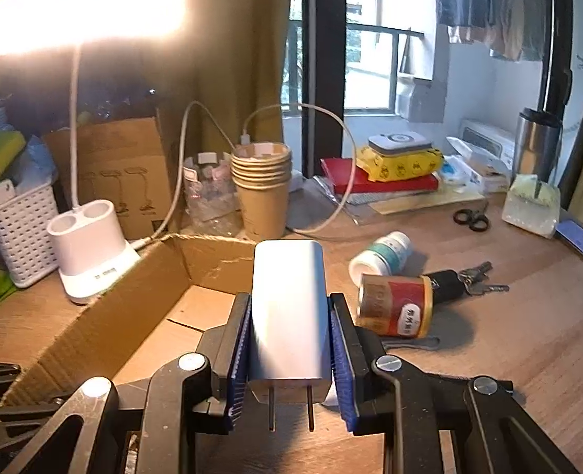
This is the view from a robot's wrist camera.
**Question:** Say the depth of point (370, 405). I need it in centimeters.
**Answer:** roughly 7 centimeters

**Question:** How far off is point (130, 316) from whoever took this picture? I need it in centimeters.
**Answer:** roughly 25 centimeters

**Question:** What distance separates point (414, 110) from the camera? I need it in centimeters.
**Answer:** roughly 206 centimeters

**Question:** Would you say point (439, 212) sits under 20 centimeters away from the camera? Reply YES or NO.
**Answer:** NO

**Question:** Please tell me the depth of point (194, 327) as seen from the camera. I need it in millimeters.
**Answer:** roughly 285 millimeters

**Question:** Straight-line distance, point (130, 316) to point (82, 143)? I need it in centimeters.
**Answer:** roughly 22 centimeters

